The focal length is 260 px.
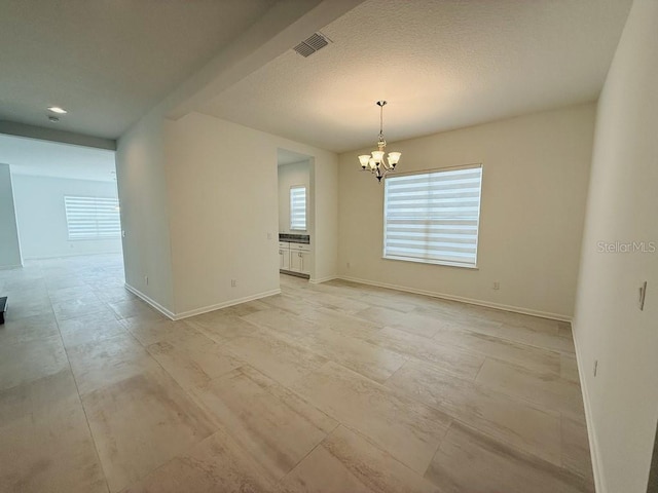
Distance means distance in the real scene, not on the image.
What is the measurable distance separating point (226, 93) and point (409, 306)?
3846 millimetres

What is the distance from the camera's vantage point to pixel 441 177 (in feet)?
14.5

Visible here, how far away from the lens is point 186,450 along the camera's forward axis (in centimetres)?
154

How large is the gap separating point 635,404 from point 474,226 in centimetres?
346

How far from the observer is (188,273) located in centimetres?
365

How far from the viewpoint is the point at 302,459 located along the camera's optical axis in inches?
58.3

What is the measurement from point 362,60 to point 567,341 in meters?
3.72

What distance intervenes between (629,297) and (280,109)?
3.68 metres

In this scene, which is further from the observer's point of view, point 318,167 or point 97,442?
point 318,167

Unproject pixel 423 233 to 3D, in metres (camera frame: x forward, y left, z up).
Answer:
(4.74, -1.74, 0.24)

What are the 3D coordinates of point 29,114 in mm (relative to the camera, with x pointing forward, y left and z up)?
(3551, 4141, 1826)

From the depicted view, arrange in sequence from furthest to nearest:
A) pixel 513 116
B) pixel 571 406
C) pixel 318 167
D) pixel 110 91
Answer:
pixel 318 167 > pixel 513 116 > pixel 110 91 > pixel 571 406

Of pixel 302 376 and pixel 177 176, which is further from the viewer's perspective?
pixel 177 176

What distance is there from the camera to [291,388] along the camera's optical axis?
2105mm

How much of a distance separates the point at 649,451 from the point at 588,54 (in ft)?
9.77

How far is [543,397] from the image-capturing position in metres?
2.00

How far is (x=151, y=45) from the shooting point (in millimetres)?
2160

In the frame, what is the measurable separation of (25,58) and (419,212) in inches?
202

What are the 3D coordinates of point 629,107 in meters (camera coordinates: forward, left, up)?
(1.60, -1.88, 0.87)

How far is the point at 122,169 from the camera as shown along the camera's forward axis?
183 inches

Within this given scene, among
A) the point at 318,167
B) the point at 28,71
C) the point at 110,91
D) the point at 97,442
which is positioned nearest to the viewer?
the point at 97,442

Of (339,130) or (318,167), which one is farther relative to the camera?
(318,167)

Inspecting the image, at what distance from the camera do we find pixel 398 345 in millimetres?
2822
